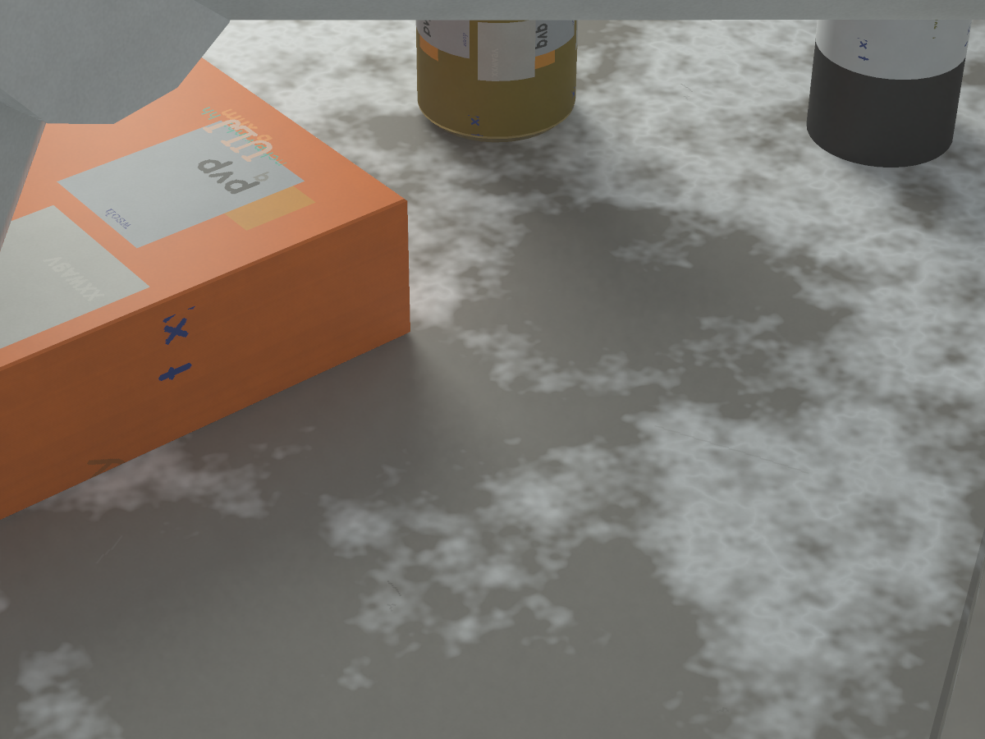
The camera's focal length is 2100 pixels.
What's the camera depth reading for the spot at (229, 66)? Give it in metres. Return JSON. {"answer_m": 0.904}
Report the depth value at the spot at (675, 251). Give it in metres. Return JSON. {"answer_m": 0.792}
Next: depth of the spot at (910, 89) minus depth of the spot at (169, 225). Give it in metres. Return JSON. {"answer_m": 0.119}
